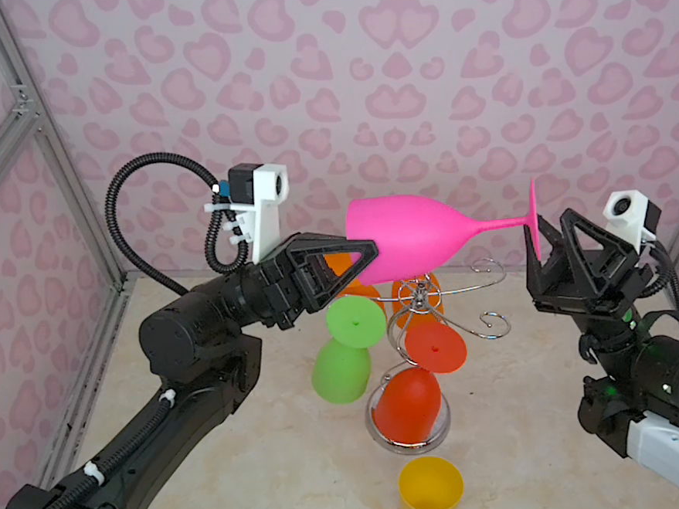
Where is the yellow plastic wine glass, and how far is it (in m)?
(429, 489), 0.822 m
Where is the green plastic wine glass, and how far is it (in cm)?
(354, 324), 71.3 cm
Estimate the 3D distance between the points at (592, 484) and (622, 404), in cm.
39.1
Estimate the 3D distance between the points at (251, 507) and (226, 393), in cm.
39.9
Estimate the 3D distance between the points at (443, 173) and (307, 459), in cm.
57.2
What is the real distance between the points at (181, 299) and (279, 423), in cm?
50.3
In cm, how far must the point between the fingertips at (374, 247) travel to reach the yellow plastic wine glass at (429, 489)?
43.7
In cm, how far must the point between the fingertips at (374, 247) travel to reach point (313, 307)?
8.0
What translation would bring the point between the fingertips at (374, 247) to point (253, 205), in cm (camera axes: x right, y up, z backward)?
-10.7, 3.6, 0.8
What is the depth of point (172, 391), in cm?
53.0
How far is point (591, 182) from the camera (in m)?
1.105
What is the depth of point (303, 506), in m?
0.908
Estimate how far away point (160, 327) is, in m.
0.506
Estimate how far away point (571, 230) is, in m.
0.511
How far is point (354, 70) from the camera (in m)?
0.941
